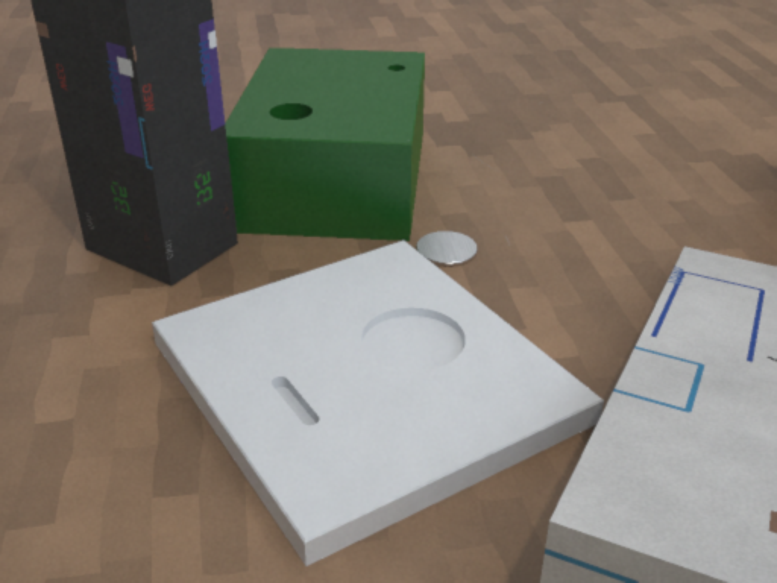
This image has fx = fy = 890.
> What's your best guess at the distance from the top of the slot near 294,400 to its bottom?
0.004 m
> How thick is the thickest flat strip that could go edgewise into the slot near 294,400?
0.005 m
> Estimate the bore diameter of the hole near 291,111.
0.017 m
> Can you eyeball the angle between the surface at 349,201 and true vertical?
0 degrees
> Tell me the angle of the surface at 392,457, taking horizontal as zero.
0 degrees
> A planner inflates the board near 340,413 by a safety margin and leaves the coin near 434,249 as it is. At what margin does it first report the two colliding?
0.006 m
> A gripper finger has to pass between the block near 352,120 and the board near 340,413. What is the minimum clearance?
0.014 m
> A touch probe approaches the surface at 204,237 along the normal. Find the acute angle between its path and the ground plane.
0 degrees
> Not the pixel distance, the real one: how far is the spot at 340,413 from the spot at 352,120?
0.131 m
